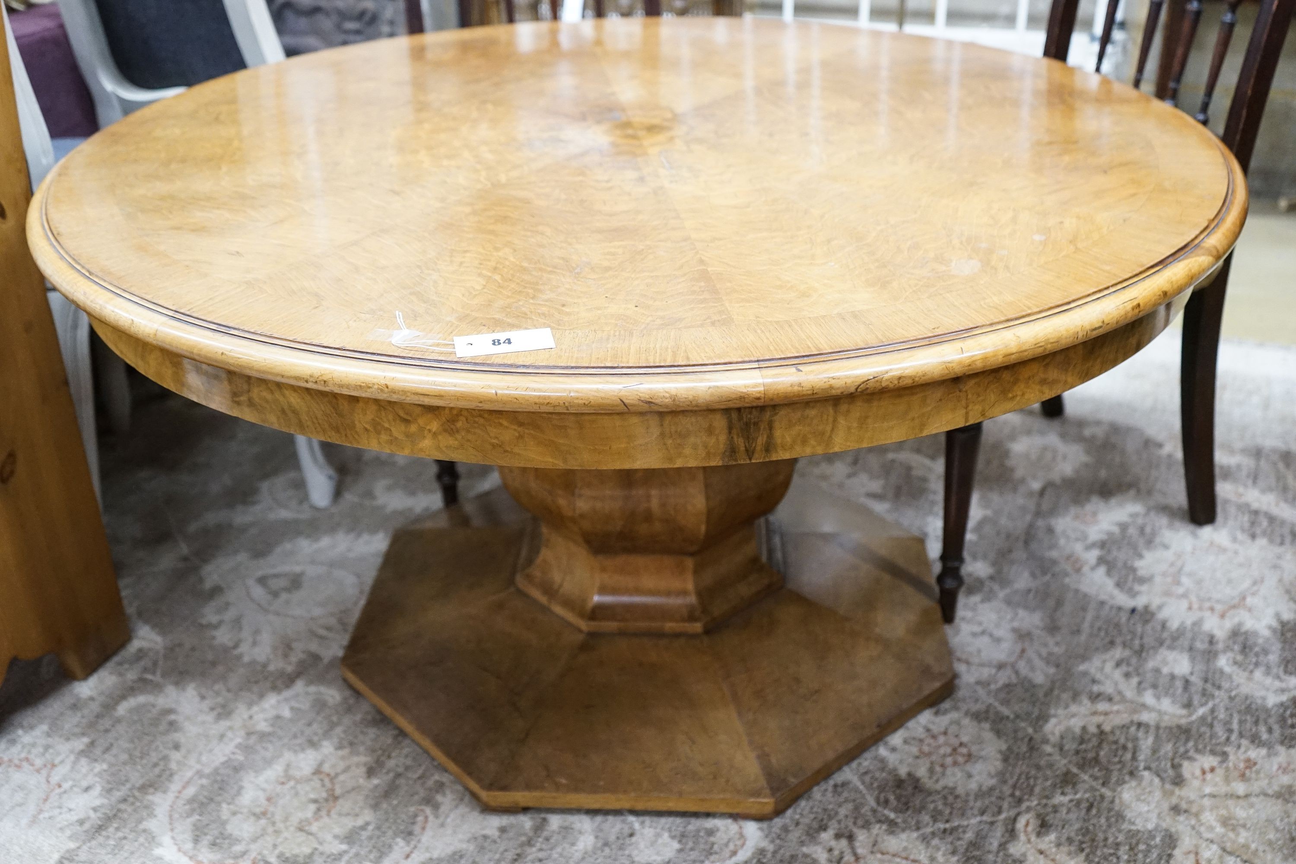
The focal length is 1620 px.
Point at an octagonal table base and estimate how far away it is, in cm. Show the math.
Location: (679, 659)
Edge pixels: (347, 649), (944, 633)
Apparent size = sqrt((944 - 347)^2 + (649 - 633)^2) = 597 px
True size ≈ 74.8 cm
Distance = focal length * true size / apparent size = 1620 * 74.8 / 597 = 203.0 cm
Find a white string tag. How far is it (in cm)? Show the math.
Location: (503, 342)
Edge pixels: (455, 347), (552, 337)
Apparent size = sqrt((552 - 455)^2 + (347 - 337)^2) = 98 px
True size ≈ 8.7 cm
Distance = focal length * true size / apparent size = 1620 * 8.7 / 98 = 143.8 cm
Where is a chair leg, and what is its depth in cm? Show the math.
Location: (1200, 395)
Edge pixels: (1195, 522), (1229, 258)
Apparent size = sqrt((1229 - 1195)^2 + (522 - 258)^2) = 266 px
True size ≈ 37.0 cm
Distance = focal length * true size / apparent size = 1620 * 37.0 / 266 = 225.3 cm
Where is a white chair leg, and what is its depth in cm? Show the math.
Location: (77, 372)
Edge pixels: (61, 294), (97, 496)
Apparent size = sqrt((97 - 61)^2 + (496 - 294)^2) = 205 px
True size ≈ 27.3 cm
Distance = focal length * true size / apparent size = 1620 * 27.3 / 205 = 215.7 cm
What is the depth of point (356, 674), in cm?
204.2
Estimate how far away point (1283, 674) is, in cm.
202.6
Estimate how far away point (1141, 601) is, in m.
2.168
